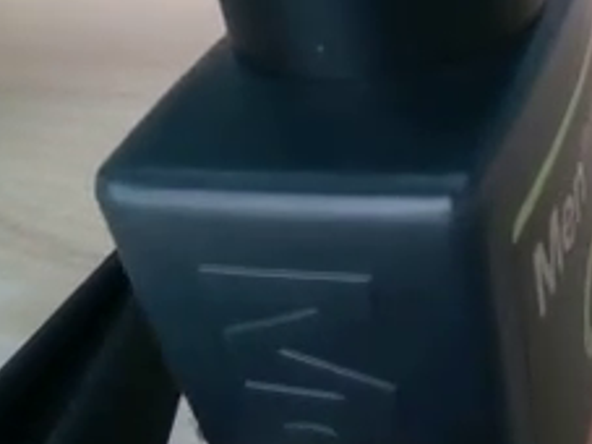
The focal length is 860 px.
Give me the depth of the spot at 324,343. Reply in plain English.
Looking through the camera, the spot at 324,343 is about 2.8 in away.

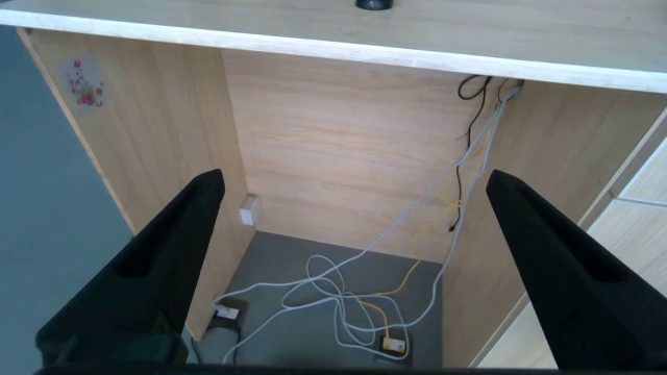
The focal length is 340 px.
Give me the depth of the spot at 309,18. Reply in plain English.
Looking through the camera, the spot at 309,18 is about 15.3 in away.

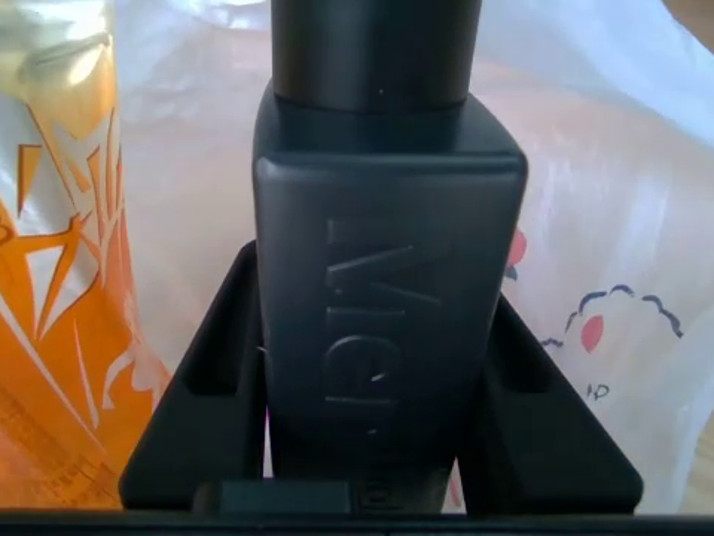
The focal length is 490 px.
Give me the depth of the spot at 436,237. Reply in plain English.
Looking through the camera, the spot at 436,237 is about 2.5 in away.

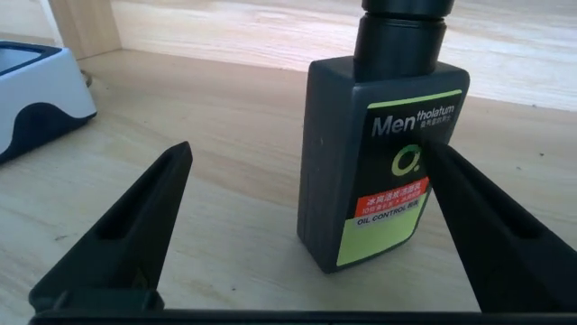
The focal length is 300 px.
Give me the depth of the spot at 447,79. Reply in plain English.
Looking through the camera, the spot at 447,79 is about 4.4 in away.

